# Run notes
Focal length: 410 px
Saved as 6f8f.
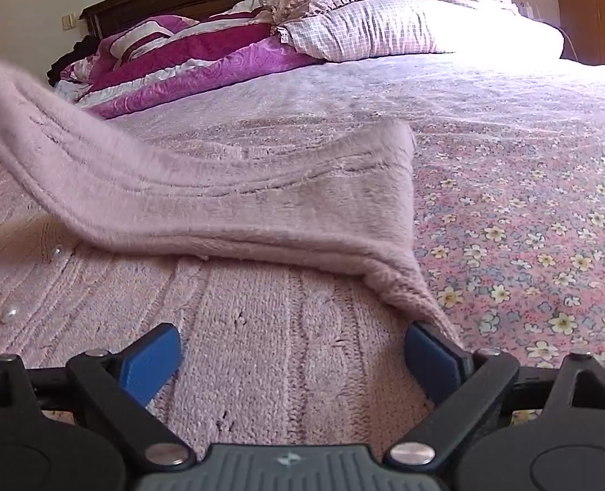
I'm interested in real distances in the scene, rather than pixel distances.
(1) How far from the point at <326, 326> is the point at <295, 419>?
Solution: About 1.7 inches.
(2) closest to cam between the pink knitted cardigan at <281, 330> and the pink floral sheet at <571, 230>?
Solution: The pink knitted cardigan is the nearer one.
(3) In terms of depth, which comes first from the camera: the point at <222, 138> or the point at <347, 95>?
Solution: I'd say the point at <222, 138>.
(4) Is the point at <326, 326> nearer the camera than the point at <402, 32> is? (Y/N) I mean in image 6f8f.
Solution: Y.
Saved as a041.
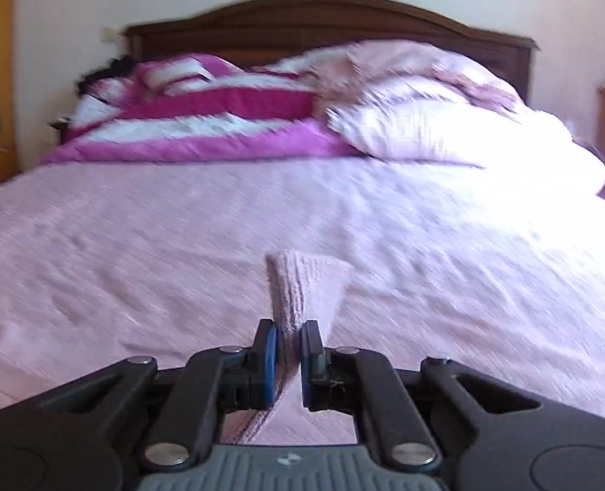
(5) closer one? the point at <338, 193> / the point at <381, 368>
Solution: The closer one is the point at <381, 368>.
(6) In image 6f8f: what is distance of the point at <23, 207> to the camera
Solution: It's roughly 15.3 inches from the lens.
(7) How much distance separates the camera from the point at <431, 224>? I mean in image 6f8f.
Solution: Depth: 8.6 inches.
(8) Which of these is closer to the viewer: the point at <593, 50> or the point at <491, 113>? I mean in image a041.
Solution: The point at <491, 113> is closest.
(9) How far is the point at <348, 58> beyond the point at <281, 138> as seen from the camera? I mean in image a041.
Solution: Something like 15.2 inches.
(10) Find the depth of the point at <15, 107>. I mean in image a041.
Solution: 83.1 inches or so.
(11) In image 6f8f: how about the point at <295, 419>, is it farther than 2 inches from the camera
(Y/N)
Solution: Y.
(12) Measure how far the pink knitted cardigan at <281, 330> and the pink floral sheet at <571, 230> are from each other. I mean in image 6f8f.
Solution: About 6.2 inches apart.
